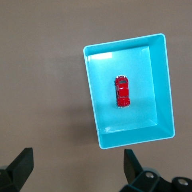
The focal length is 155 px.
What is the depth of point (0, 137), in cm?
57.8
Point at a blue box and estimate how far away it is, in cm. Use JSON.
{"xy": [165, 92], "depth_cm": 49.2}
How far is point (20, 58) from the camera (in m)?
0.542
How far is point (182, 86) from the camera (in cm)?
55.9
